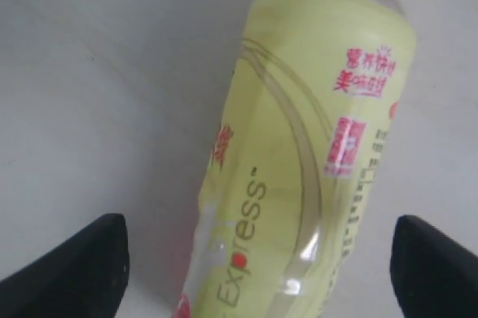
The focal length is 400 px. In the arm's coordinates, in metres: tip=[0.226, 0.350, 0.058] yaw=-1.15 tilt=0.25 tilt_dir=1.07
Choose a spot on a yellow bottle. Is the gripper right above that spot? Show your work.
Yellow bottle: pixel (302, 164)
Spot straight below the gripper: (269, 225)
Error right in the picture: about 0.011 m
Error up in the picture: about 0.021 m
Picture right, in the arm's axes = (cos(yaw), sin(yaw)) = (cos(-1.15), sin(-1.15)) = (0.408, -0.913)
Picture up, in the arm's axes = (-sin(yaw), cos(yaw)) = (0.913, 0.408)
Move = error right * picture right + error up * picture up = 0.011 * (0.408, -0.913) + 0.021 * (0.913, 0.408) = (0.024, -0.001) m
New position = tip + move = (0.226, 0.350) + (0.024, -0.001) = (0.250, 0.349) m
Distance to move = sqrt(0.024^2 + (-0.001)^2) = 0.024 m
Lined up (within 0.02 m)? 0.024 >= 0.02, so no
